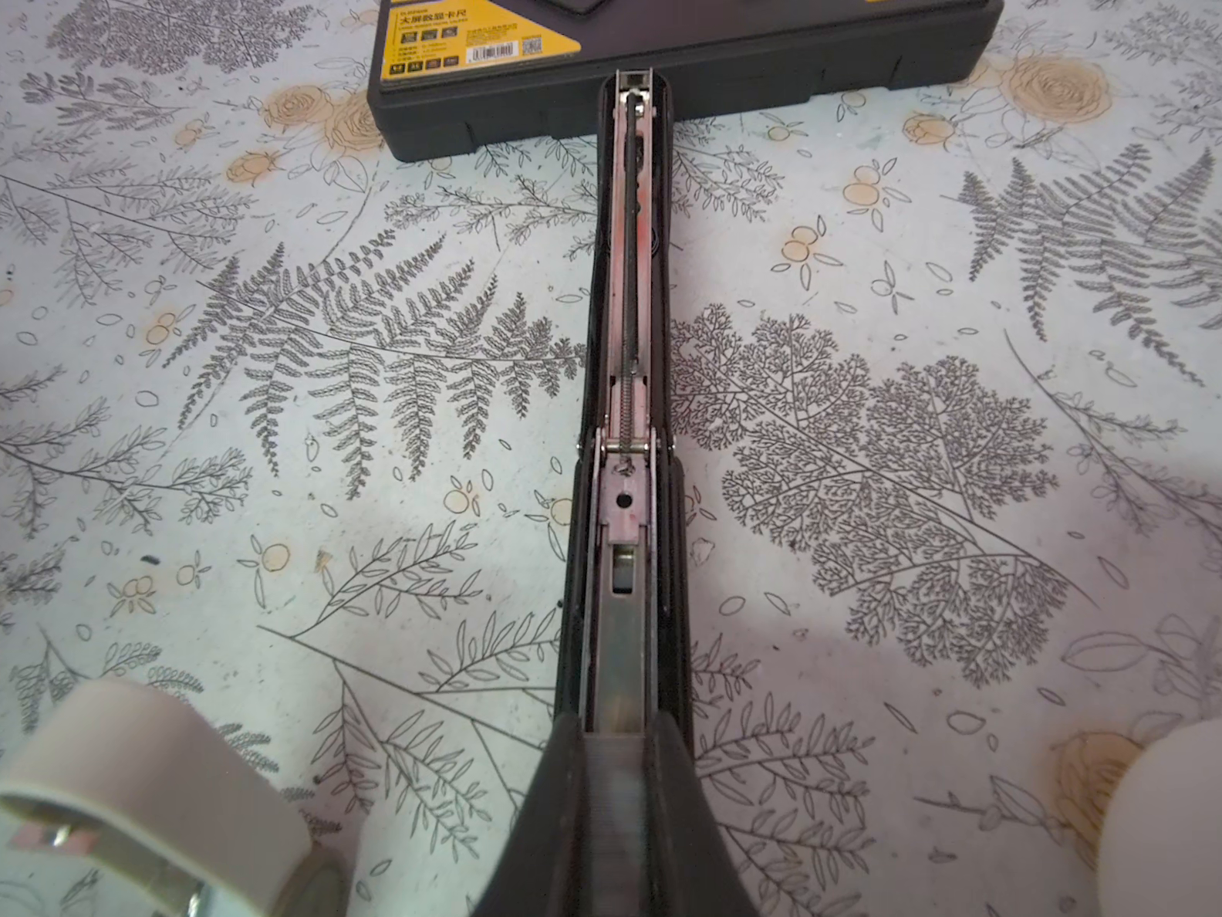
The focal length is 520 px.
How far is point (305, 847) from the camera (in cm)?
11.1
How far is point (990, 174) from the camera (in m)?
0.195
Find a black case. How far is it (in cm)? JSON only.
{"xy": [740, 55], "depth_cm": 19.8}
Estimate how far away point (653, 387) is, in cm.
14.0
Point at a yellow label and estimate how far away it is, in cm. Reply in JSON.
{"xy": [447, 36], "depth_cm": 21.2}
